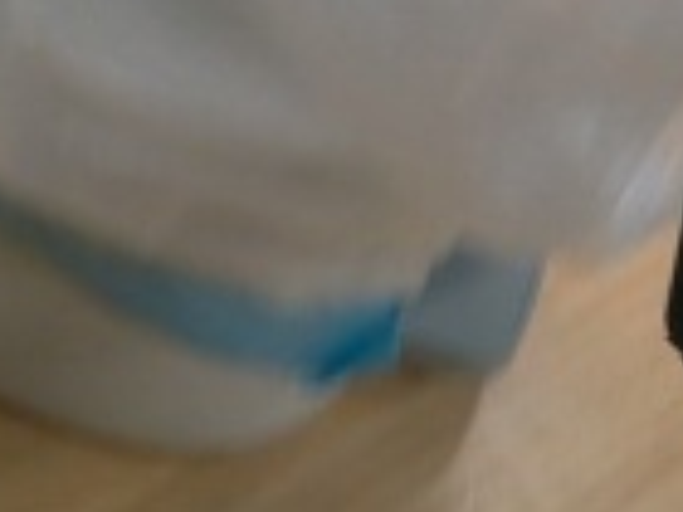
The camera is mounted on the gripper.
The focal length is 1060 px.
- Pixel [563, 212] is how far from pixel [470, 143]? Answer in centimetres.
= 1.8
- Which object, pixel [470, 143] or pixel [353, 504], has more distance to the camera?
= pixel [353, 504]
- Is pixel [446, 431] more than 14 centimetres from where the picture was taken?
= yes
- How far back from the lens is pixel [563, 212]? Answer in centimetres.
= 15.0
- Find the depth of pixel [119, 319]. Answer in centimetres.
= 20.5
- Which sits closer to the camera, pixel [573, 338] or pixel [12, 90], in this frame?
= pixel [12, 90]
